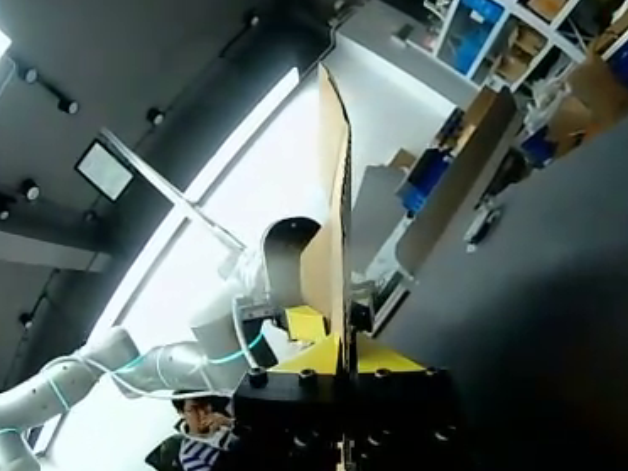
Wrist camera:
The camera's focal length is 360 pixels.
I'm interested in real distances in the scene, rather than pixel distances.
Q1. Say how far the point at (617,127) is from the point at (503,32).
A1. 2.95 meters.

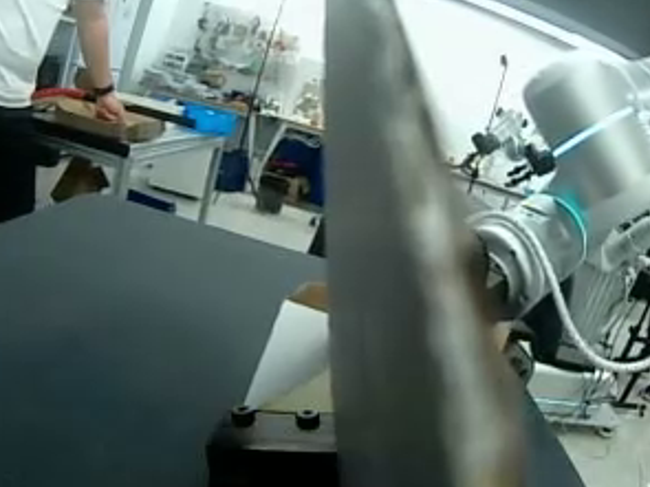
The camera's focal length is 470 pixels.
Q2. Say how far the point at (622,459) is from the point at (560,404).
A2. 0.44 meters.

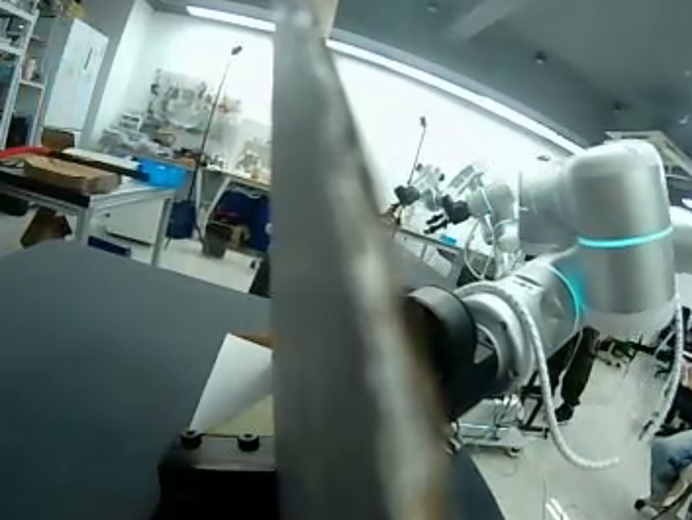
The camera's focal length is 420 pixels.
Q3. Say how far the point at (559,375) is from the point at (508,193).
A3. 1.23 meters.

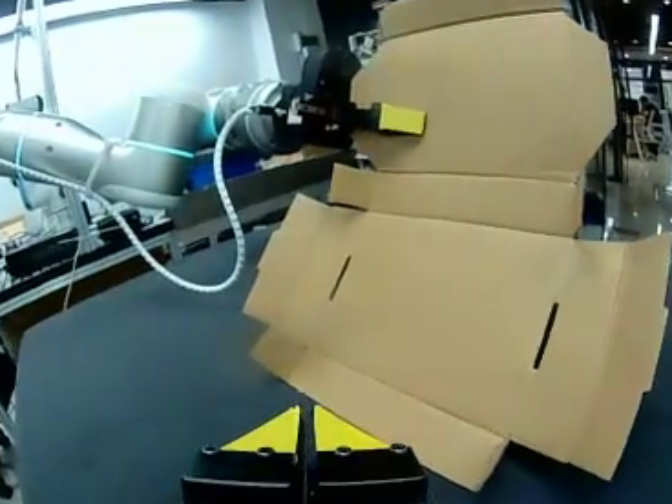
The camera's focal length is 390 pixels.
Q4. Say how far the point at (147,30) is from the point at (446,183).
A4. 3.64 meters.

